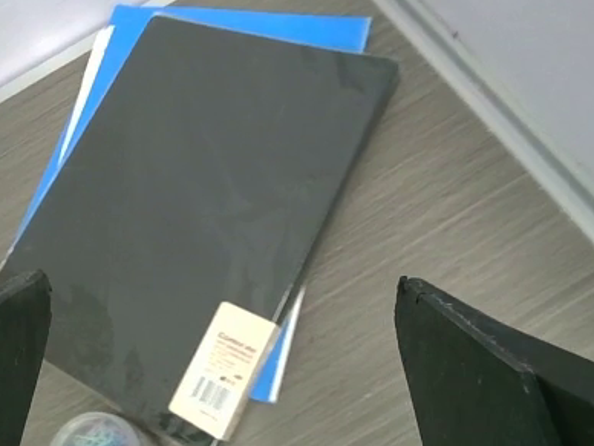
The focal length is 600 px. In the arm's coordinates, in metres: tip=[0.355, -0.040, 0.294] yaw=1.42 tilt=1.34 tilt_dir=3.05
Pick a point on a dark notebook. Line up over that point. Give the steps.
Dark notebook: at (190, 201)
Going straight down, the gripper lands at: (330, 426)
Gap right in the picture: about -0.090 m
Gap up in the picture: about 0.159 m
Picture right, in the arm's axes = (cos(yaw), sin(yaw)) = (cos(1.42), sin(1.42)) = (0.150, 0.989)
Picture up, in the arm's axes = (-sin(yaw), cos(yaw)) = (-0.989, 0.150)
Move = gap right * picture right + gap up * picture up = -0.090 * (0.150, 0.989) + 0.159 * (-0.989, 0.150) = (-0.171, -0.065) m
New position = tip + move = (0.355, -0.040) + (-0.171, -0.065) = (0.184, -0.105) m
Distance to move = sqrt((-0.171)^2 + (-0.065)^2) = 0.183 m
Lined up to begin with (within 0.02 m)? 0.183 >= 0.02, so no
